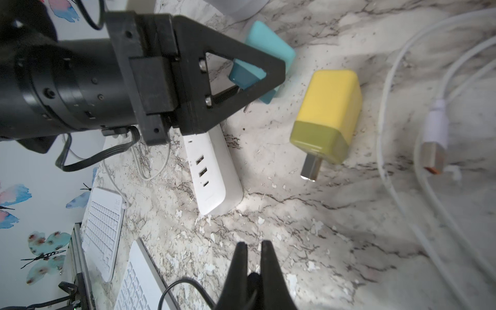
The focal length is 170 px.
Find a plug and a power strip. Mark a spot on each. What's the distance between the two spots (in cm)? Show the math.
Plug: pixel (434, 139), depth ≈ 8.6 cm
Power strip: pixel (217, 187), depth ≈ 15.9 cm
Gap in the image plane ≈ 12.6 cm
Depth gap = 15.9 − 8.6 = 7.3 cm
Distance = √(gap in the image plane² + depth gap²) = √(12.6² + 7.3²) = 14.6 cm
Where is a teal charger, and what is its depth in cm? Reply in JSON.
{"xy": [262, 39], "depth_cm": 13.0}
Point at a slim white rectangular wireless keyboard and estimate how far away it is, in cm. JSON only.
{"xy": [102, 233], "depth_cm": 38.7}
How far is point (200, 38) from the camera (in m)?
0.102
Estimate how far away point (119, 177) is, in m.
0.396
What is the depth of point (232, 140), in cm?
19.4
